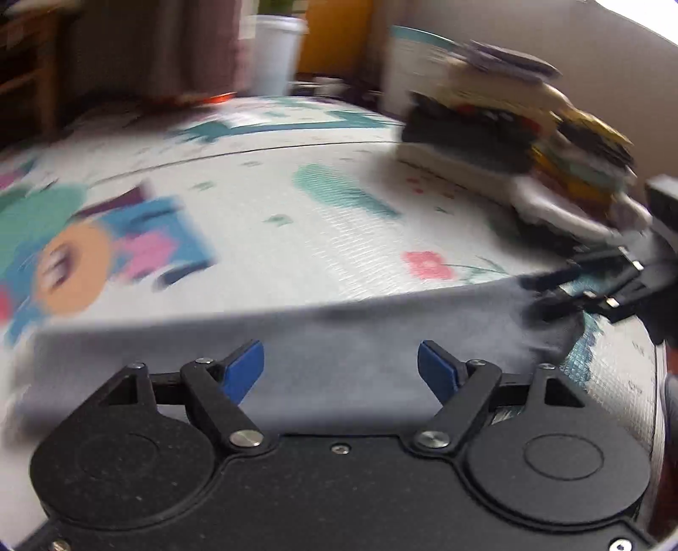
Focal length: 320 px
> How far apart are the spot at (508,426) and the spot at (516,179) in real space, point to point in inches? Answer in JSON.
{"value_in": 22.1}
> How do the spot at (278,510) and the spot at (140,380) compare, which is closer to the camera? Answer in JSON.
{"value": "spot at (278,510)"}
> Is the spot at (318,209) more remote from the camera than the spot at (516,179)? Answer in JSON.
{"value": false}
